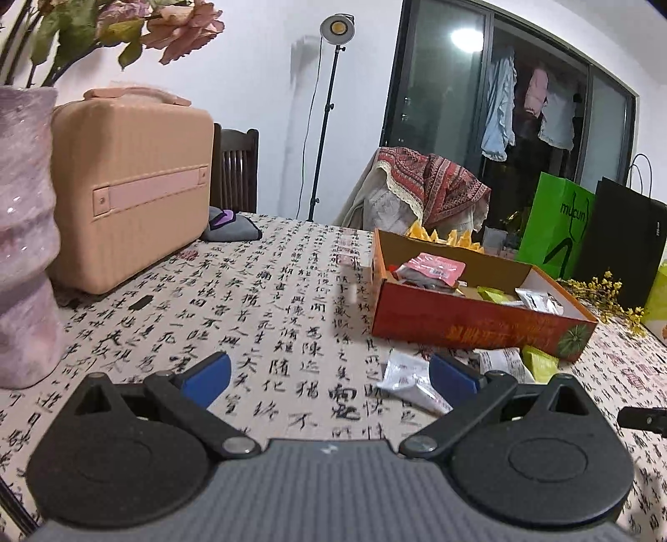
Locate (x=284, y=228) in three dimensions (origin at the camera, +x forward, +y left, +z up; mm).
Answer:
(687, 104, 110)

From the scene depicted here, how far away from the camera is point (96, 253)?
27.5 cm

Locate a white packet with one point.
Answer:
(411, 382)

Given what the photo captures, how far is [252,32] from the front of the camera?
85.6cm

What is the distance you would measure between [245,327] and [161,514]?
0.979 feet

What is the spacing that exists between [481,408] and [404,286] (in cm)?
25.0

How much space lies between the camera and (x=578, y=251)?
64.2cm

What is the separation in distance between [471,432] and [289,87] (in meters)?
1.89

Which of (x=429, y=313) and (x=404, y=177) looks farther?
(x=404, y=177)

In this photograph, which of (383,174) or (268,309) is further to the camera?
(383,174)

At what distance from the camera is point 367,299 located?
435 mm

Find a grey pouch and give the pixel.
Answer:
(231, 227)

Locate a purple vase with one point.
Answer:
(23, 234)

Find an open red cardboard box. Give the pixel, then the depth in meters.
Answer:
(467, 327), 0.331 meters

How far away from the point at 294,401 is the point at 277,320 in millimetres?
121

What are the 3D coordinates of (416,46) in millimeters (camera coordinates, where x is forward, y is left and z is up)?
(1655, -590, 1591)

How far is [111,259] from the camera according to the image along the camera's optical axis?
304 millimetres

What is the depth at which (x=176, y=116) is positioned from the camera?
354 millimetres

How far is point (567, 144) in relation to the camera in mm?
2306

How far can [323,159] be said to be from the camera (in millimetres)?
1770

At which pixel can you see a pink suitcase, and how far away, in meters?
[125, 188], 0.298 meters

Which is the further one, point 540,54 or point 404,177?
point 540,54
